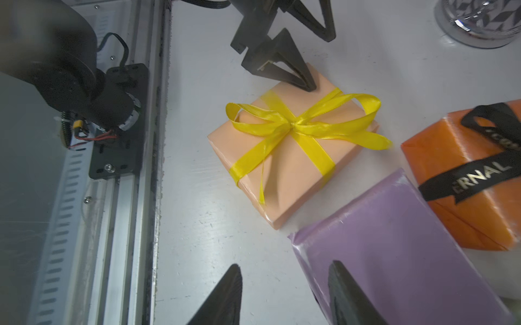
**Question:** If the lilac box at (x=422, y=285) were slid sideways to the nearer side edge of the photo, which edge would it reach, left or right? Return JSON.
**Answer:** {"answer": "right"}

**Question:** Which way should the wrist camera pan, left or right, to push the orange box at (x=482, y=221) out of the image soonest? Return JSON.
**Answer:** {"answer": "left"}

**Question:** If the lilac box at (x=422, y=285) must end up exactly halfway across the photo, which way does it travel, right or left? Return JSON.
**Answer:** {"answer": "left"}

